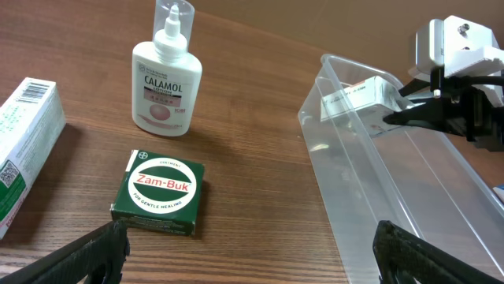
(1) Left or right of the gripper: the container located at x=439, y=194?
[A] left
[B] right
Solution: B
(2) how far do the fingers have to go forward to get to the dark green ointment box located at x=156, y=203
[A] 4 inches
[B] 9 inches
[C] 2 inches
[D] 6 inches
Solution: A
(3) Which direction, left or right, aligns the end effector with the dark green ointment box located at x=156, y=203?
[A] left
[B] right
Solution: A
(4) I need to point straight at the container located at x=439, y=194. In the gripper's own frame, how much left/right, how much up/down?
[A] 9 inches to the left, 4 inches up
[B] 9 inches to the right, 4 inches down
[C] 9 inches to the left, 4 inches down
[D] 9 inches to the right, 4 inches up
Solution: B
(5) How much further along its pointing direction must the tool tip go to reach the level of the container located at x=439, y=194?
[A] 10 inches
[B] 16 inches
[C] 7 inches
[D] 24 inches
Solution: C
